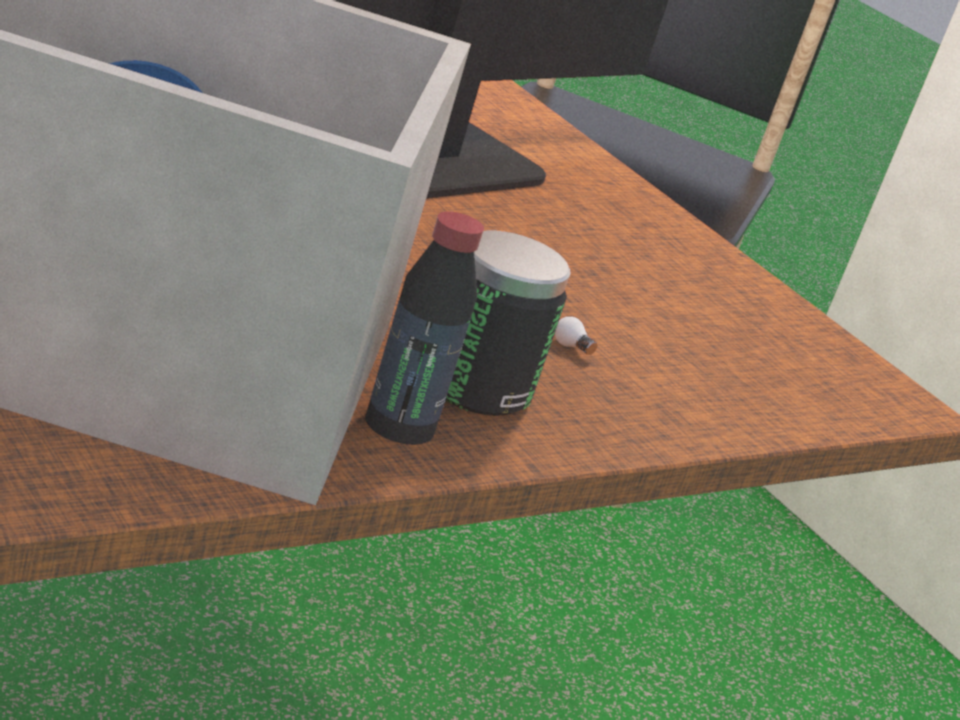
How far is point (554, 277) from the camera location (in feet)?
3.59

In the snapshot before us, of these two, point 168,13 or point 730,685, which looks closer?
point 168,13

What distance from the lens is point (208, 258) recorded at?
91.3cm

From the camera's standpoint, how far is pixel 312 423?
950 millimetres

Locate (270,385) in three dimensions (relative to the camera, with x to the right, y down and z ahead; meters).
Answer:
(-0.120, 0.015, 0.943)

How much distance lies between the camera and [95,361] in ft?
3.12

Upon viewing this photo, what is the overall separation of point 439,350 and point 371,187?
0.580ft

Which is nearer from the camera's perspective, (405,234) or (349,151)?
(349,151)

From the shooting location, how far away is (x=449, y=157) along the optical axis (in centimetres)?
152.4

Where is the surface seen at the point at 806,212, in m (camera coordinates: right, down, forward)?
(0.794, -0.359, 4.009)

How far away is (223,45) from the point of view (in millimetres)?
1117

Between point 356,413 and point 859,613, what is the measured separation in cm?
154.1

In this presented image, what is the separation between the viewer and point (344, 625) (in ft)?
6.78

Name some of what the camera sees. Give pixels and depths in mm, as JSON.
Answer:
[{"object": "jar", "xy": [509, 324], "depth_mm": 1091}, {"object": "bottle", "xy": [427, 334], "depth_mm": 1028}]

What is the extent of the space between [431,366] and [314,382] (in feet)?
0.39

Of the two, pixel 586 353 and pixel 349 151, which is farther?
pixel 586 353

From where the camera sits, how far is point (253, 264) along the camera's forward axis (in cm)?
91.2

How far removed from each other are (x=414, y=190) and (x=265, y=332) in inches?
5.11
